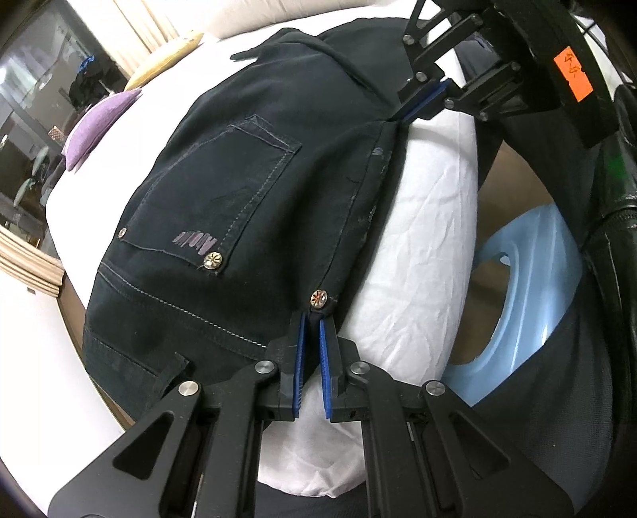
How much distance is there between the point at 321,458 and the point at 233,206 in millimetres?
141

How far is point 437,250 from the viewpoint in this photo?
0.412 ft

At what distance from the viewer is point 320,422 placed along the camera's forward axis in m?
0.098

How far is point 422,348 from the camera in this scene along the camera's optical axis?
0.350 feet

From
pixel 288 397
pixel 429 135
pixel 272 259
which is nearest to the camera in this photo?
pixel 288 397

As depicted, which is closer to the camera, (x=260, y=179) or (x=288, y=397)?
(x=288, y=397)

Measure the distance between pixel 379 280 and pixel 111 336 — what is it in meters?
0.158

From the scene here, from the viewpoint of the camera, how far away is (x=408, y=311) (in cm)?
11.4

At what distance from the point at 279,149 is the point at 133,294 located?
0.127 m

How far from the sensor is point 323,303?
10.5 centimetres

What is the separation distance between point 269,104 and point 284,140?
5.2cm

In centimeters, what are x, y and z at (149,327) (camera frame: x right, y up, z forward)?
(-8.7, -3.7, 10.6)

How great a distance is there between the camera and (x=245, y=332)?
4.19 inches

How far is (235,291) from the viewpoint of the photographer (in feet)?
0.358

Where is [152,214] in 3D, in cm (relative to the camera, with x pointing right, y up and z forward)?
(-10.9, 3.0, 14.0)

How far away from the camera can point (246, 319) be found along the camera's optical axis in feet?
0.353

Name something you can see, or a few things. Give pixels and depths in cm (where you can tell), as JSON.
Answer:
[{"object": "pale blue plastic stool", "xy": [530, 287]}, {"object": "metal rivet", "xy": [319, 298], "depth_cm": 10.6}, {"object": "yellow cushion", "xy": [167, 60]}, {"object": "purple cushion", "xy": [100, 124]}, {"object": "black pants", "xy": [247, 191], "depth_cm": 13.5}, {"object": "white bed", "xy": [430, 223], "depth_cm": 13.2}]

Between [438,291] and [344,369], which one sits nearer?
[344,369]
